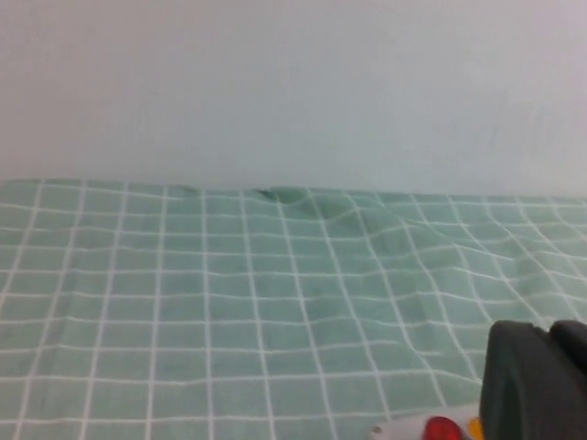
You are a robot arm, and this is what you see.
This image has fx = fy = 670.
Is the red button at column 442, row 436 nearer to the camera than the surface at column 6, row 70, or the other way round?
The red button at column 442, row 436
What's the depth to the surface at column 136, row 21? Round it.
74 centimeters
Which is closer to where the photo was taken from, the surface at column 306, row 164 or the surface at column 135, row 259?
The surface at column 135, row 259
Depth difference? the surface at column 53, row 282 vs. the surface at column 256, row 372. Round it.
9 centimeters
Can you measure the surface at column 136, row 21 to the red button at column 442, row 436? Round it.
55 centimeters
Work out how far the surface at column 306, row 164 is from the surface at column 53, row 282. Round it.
35 centimeters
